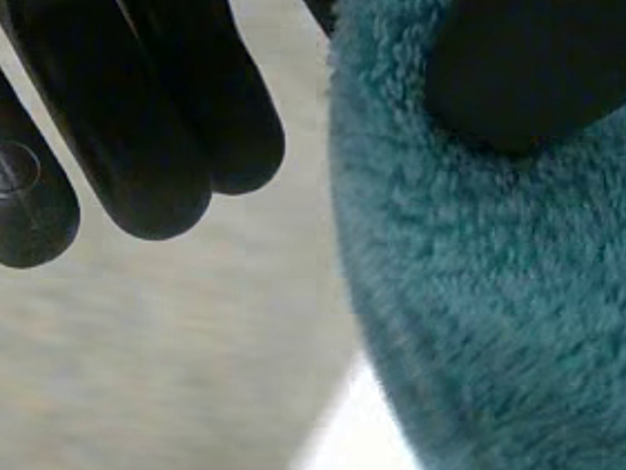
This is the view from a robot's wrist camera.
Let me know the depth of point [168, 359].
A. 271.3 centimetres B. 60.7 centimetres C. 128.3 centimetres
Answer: B
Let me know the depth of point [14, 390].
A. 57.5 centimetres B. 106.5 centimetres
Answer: A
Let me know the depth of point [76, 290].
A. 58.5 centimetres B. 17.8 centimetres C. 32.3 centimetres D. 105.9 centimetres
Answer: A
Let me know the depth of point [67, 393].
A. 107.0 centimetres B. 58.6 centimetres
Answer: B
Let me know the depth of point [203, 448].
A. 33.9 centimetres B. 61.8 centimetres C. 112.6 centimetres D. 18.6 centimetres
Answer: B
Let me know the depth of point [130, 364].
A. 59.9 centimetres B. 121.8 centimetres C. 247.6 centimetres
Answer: A
